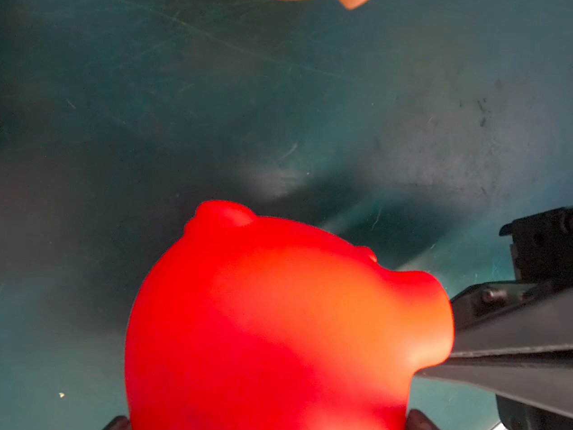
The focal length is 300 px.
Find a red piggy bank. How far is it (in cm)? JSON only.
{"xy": [281, 339], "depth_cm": 8.2}
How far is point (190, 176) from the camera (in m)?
0.142
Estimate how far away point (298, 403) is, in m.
0.080
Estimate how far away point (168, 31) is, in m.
0.124
